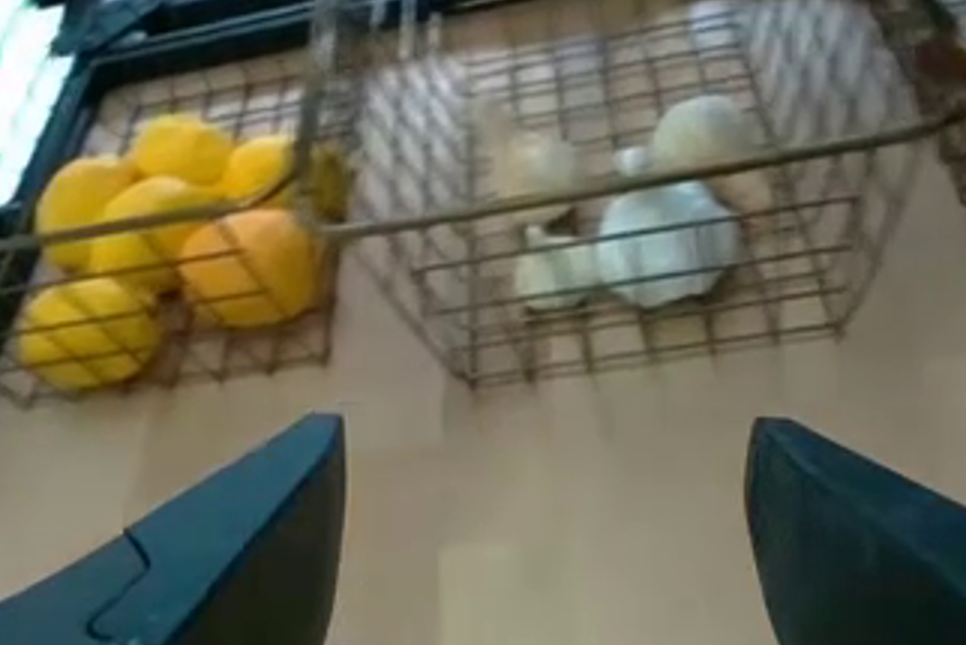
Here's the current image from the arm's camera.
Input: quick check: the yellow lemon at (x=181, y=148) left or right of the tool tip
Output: left
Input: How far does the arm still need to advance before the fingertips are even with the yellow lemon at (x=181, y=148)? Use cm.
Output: 39.0
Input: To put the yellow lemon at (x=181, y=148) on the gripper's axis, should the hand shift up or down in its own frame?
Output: down
